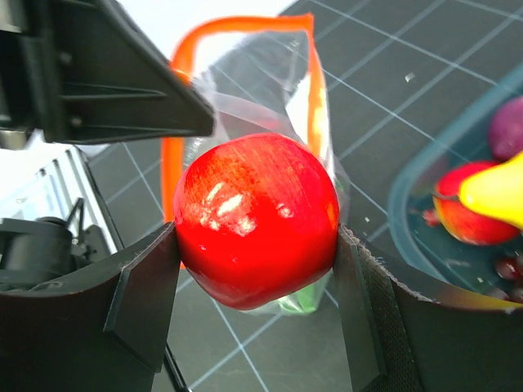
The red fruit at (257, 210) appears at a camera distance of 11.6 centimetres.
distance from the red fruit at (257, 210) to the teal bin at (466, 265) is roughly 28.5 centimetres
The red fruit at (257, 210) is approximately 6.9 centimetres in width.
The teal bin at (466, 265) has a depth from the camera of 30.9 centimetres.
